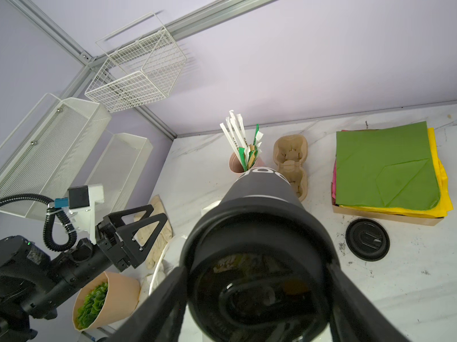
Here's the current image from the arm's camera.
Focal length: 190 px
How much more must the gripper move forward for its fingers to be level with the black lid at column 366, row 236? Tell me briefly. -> 10.4 inches or so.
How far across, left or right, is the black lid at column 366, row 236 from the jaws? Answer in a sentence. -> My estimate is 10.4 inches right.
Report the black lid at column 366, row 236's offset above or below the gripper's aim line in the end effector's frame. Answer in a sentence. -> Move 9.9 inches down.
